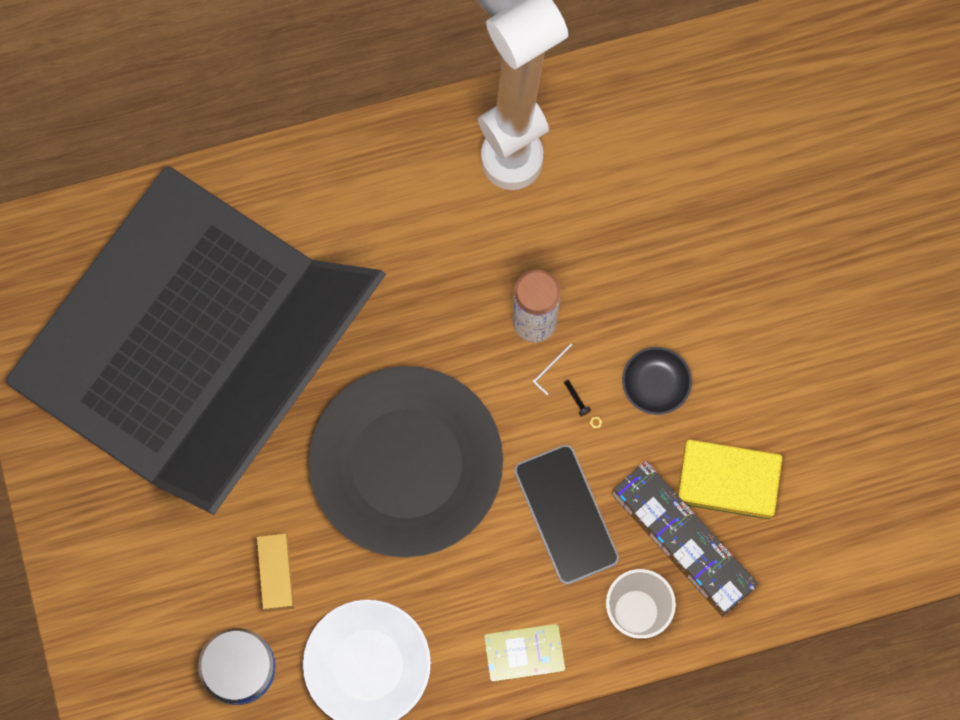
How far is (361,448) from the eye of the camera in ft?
7.99

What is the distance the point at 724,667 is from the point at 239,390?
122.3cm

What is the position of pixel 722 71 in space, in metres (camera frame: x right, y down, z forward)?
(0.298, -0.355, 2.551)

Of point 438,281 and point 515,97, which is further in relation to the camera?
point 438,281

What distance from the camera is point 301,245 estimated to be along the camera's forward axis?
2500 millimetres

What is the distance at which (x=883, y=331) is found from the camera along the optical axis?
2472 millimetres

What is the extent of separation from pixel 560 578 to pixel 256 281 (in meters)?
0.51

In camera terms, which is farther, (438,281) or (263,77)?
(263,77)

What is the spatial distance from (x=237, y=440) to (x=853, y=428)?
723mm

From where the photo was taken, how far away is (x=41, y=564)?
2409 millimetres

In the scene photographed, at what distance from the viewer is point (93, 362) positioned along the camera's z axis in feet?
8.05

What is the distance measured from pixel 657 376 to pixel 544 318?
177mm

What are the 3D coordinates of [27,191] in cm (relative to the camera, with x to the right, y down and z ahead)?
(-76.5, -28.5, 350.7)

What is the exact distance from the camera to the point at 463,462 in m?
2.43

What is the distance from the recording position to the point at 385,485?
95.49 inches

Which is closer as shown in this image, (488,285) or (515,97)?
(515,97)

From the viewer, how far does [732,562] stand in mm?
2367
